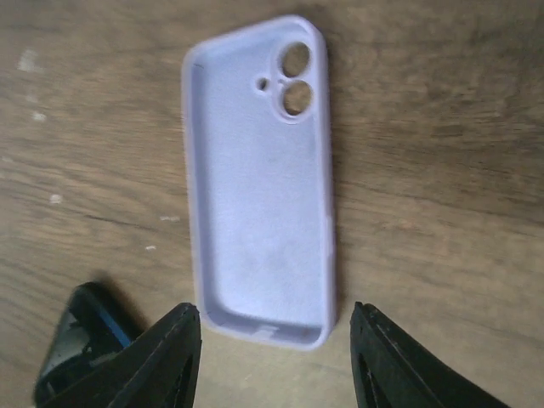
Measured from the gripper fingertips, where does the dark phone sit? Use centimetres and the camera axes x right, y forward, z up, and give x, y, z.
(-12.3, 13.4, -5.3)
